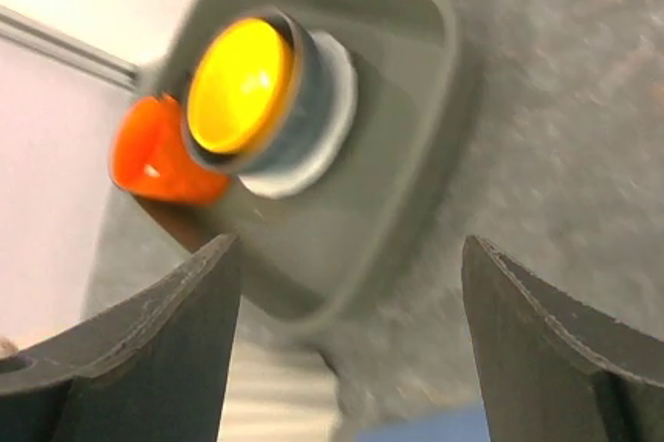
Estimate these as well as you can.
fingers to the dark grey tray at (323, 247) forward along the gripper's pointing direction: 17.6 centimeters
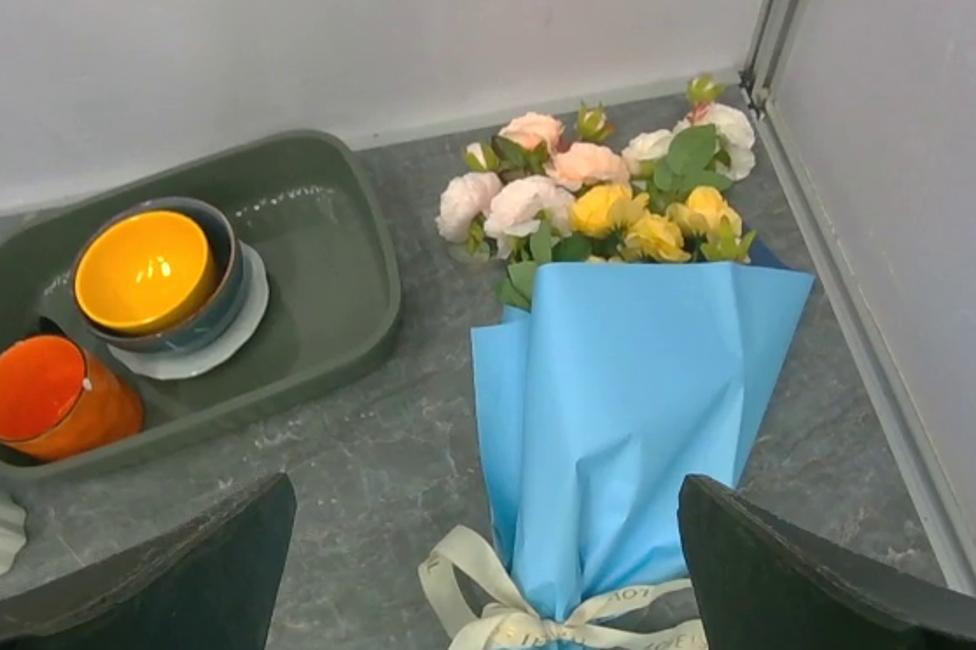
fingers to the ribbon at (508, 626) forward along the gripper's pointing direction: 8.2 centimeters
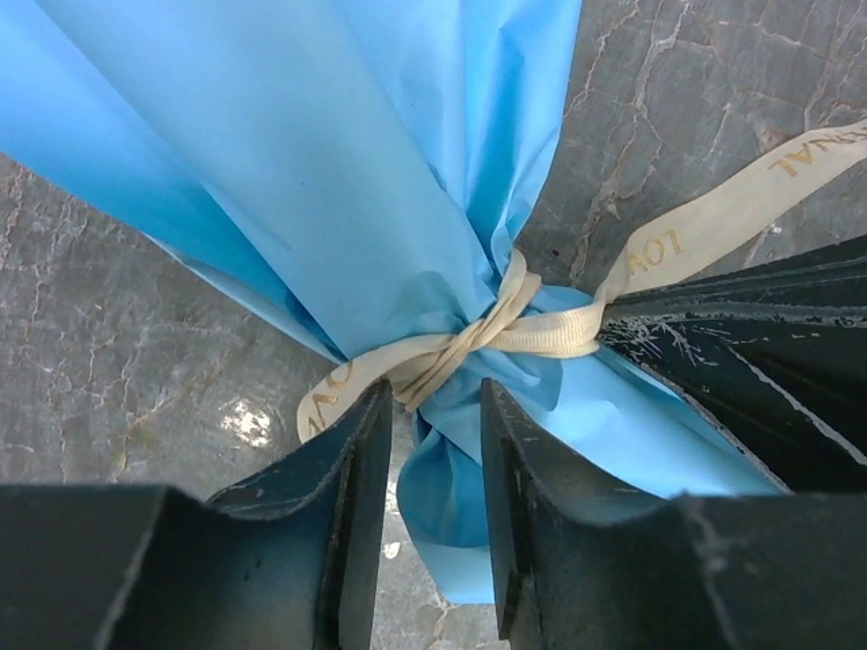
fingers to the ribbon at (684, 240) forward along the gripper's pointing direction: 7.6 centimeters
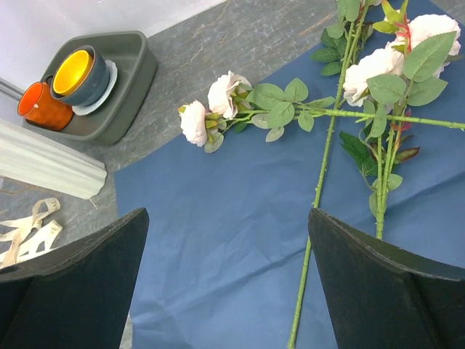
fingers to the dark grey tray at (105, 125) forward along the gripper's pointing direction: 32.5 centimeters
